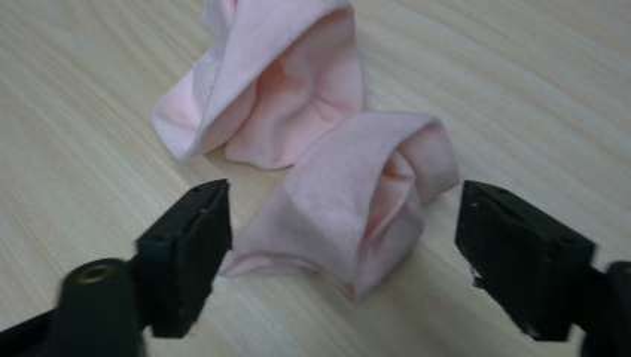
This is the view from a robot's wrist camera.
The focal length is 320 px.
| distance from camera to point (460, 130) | 14.6 centimeters |
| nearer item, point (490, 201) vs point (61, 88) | point (490, 201) |
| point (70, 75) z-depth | 18.1 centimeters |
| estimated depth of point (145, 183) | 16.1 centimeters |
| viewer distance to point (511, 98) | 14.6 centimeters |
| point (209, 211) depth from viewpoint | 7.8 centimeters |
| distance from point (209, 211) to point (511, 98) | 14.0 centimeters |
